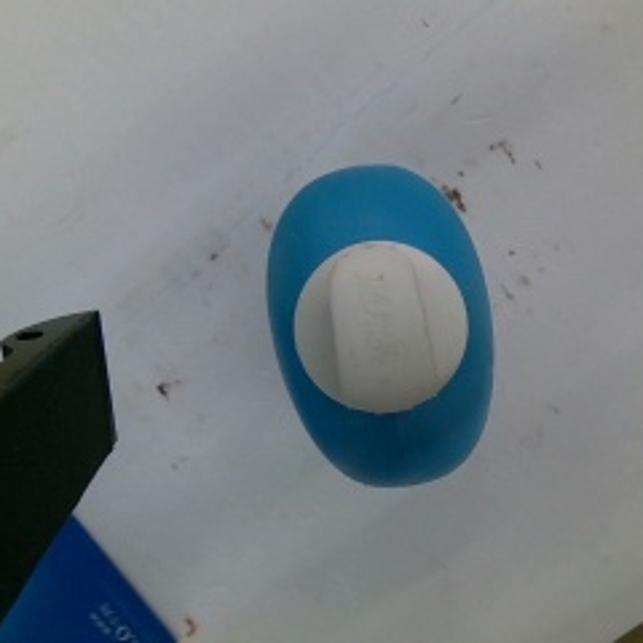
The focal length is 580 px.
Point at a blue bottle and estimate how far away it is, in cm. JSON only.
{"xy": [379, 304], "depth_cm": 9.8}
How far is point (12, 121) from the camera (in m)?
0.300
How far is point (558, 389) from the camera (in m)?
0.296
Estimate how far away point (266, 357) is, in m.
0.304
